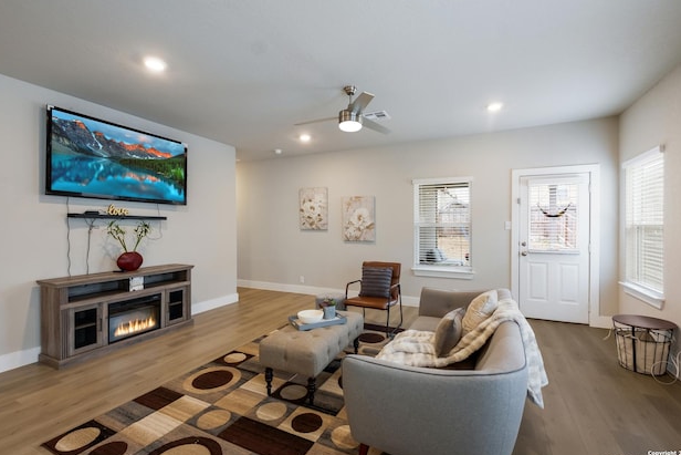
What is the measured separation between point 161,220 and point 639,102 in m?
6.09

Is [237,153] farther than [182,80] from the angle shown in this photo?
Yes

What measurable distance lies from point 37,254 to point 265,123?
290 centimetres

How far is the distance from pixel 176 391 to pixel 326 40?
305 centimetres

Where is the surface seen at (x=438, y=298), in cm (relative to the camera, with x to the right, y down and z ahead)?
(103, 74, 325)

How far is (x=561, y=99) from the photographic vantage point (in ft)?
11.4

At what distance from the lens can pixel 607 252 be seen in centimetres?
410

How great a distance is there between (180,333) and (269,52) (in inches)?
135

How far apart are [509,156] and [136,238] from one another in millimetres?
5355

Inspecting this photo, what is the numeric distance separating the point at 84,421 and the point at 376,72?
3582 millimetres

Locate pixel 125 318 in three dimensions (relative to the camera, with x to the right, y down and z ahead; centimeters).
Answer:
(-247, 104, 354)

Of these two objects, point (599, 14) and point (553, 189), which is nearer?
point (599, 14)

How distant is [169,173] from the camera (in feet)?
14.2

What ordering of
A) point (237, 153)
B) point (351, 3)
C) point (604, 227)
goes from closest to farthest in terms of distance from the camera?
point (351, 3), point (604, 227), point (237, 153)

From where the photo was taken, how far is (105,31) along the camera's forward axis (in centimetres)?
226

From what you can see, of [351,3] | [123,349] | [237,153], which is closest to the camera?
[351,3]

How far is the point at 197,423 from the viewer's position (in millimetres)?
2125

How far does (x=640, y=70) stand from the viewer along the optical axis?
285cm

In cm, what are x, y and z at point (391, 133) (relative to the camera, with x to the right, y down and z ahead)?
(79, -144, 473)

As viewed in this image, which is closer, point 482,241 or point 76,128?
point 76,128

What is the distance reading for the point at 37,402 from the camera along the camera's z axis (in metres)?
2.41

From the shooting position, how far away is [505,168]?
15.2ft

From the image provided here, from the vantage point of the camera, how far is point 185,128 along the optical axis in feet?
14.9
